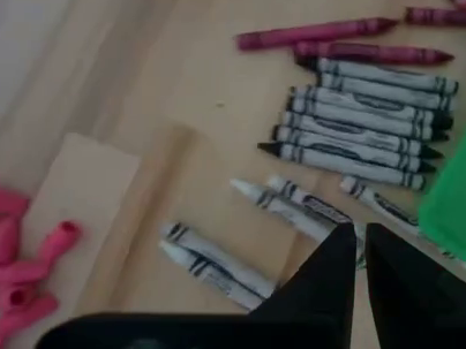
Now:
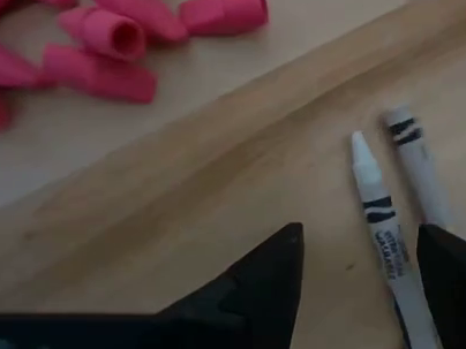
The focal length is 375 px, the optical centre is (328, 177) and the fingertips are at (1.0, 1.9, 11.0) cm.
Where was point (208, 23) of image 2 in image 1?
[54, 251]
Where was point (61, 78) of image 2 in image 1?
[8, 332]
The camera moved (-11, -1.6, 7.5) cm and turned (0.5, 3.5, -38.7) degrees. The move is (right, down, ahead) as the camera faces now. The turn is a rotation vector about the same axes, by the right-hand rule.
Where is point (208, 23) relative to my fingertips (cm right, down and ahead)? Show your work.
Match in image 1: (54, 251)
Lens distortion: small
Without the rotation = (54, 251) rotated by (-0.5, -3.5, 38.7) degrees = (32, 53)
Disparity in x = 32 - 208 = -176 px
Pixels from centre = 32 - 328 = -296 px
Depth = (focal length · move right - pixels from centre · move ahead) / disparity = (375 · (-11) - (-296) · 7.5) / (-176) = (-4125 - (-2220)) / (-176) = -1905 / (-176) = 10.8 cm
Right of the camera = (x - centre x) · depth / focal length = (208 - 328) · 10.8 / 375 = -3.5 cm
Down from the camera = (y - centre y) · depth / focal length = (23 - 177) · 10.8 / 375 = -4.4 cm
From the fingertips = (right, down, depth) - fingertips = (-3.5, -4.4, 10.8) - (1.0, 1.9, 11.0) = (-4.5, -6.3, -0.2) cm
Between the fingers? no
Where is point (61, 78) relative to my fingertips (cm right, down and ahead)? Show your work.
Match in image 1: (8, 332)
Lens distortion: small
Without the rotation = (8, 332) rotated by (-0.5, -3.5, 38.7) degrees = (-63, 88)
Disparity in x = -63 - 61 = -124 px
Pixels from centre = -63 - 328 = -391 px
Depth = (focal length · move right - pixels from centre · move ahead) / disparity = (375 · (-11) - (-391) · 7.5) / (-124) = (-4125 - (-2932.5)) / (-124) = -1192.5 / (-124) = 9.6 cm
Right of the camera = (x - centre x) · depth / focal length = (61 - 328) · 9.6 / 375 = -6.8 cm
Down from the camera = (y - centre y) · depth / focal length = (78 - 177) · 9.6 / 375 = -2.5 cm
From the fingertips = (right, down, depth) - fingertips = (-6.8, -2.5, 9.6) - (1.0, 1.9, 11.0) = (-7.8, -4.4, -1.4) cm
Between the fingers? no
